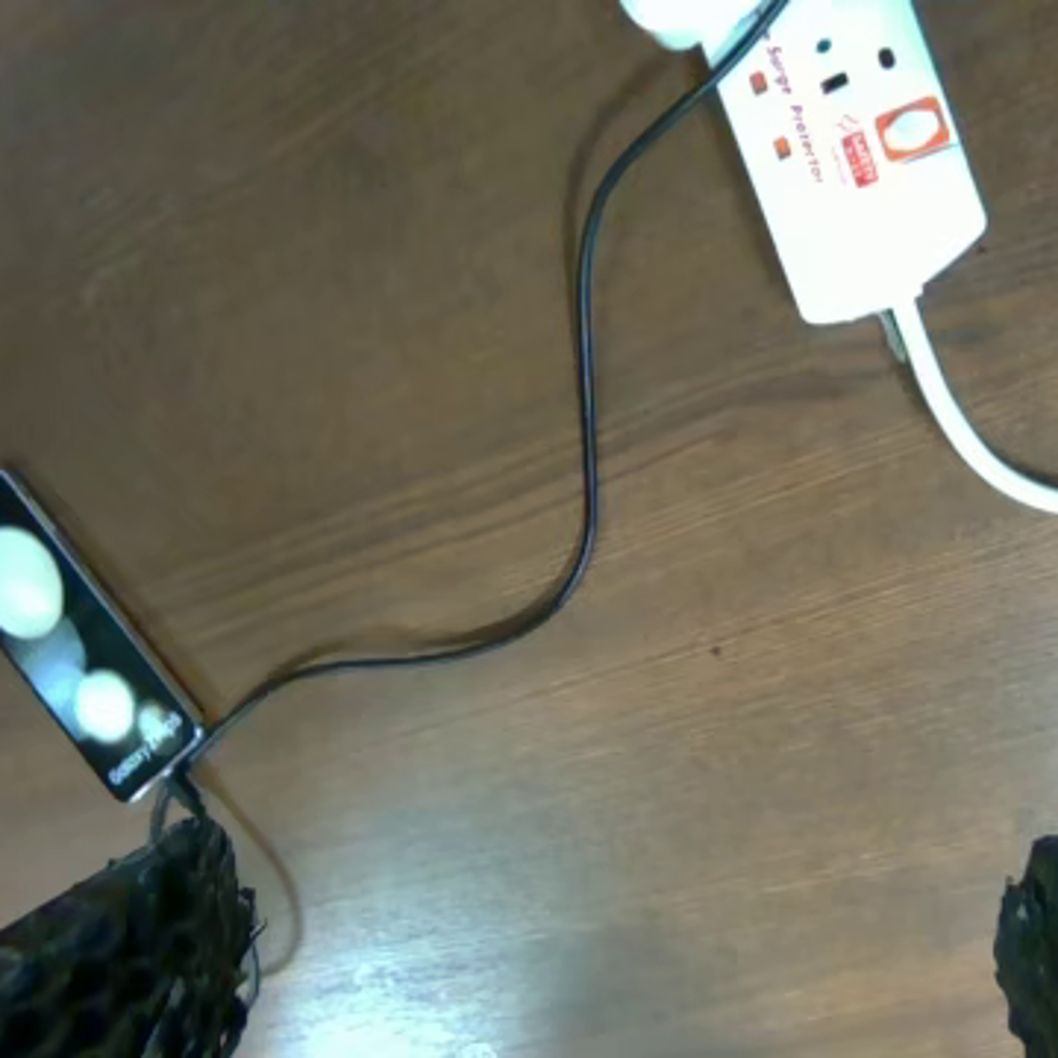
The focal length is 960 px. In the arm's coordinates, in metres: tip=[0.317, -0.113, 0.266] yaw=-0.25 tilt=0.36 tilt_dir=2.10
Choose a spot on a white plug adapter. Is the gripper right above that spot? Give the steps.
White plug adapter: pixel (836, 104)
Spot straight below the gripper: (829, 496)
Error right in the picture ≈ 0.000 m
Error up in the picture ≈ 0.132 m
Picture right, in the arm's axes = (cos(yaw), sin(yaw)) = (cos(-0.25), sin(-0.25)) = (0.969, -0.247)
Picture up, in the arm's axes = (-sin(yaw), cos(yaw)) = (0.247, 0.969)
Move = error right · picture right + error up · picture up = 0.000 · (0.969, -0.247) + 0.132 · (0.247, 0.969) = (0.033, 0.128) m
New position = tip + move = (0.317, -0.113) + (0.033, 0.128) = (0.350, 0.015) m
Length of the move = √(0.033² + 0.128²) = 0.132 m
Lined up (within 0.02 m)? 0.132 ≥ 0.02, so no
